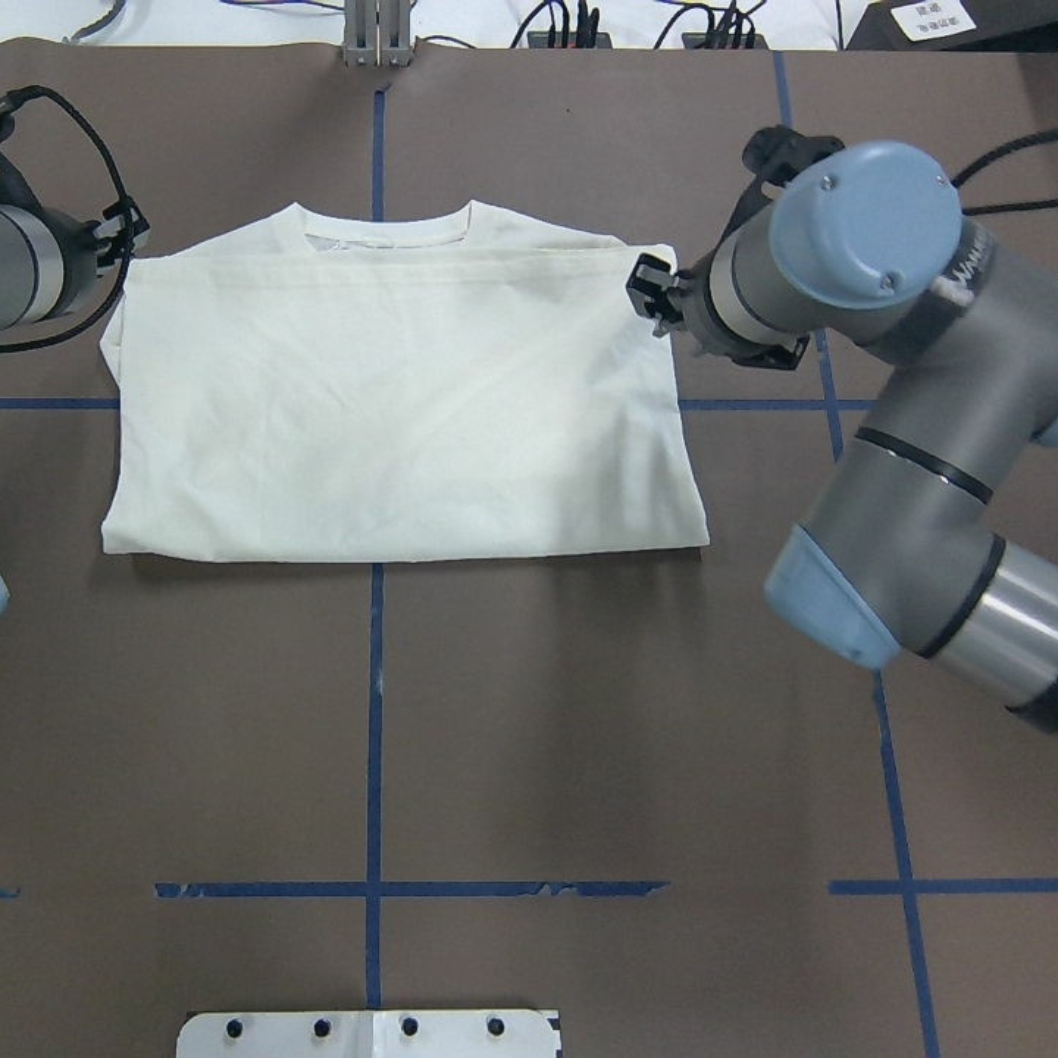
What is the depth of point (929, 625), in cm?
52.9
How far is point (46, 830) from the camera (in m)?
0.767
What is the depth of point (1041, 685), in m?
0.515
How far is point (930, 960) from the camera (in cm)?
74.6
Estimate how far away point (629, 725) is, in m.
0.802
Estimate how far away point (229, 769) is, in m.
0.789
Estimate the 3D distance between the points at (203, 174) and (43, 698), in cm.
51.3
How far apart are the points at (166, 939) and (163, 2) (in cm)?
102.9
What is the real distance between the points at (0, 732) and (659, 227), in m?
0.732
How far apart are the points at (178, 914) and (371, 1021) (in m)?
0.161
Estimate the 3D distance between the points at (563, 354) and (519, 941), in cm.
47.7
